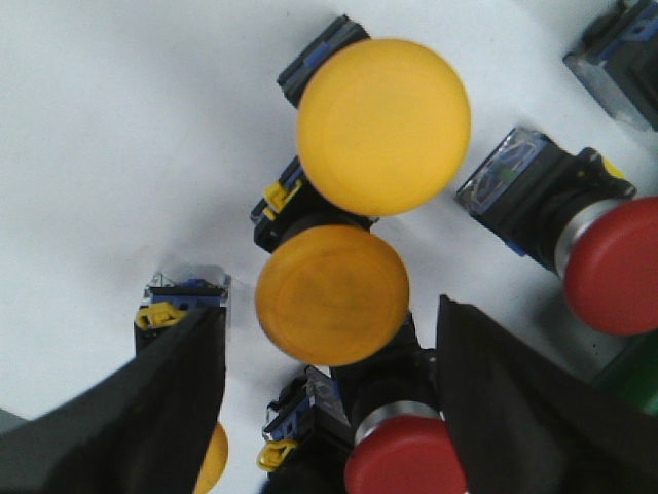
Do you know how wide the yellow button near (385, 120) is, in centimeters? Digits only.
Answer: 3.8
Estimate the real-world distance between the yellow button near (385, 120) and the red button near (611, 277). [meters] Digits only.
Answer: 0.072
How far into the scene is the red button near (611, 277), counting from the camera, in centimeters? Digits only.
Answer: 12.9
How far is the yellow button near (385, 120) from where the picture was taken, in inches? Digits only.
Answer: 4.2
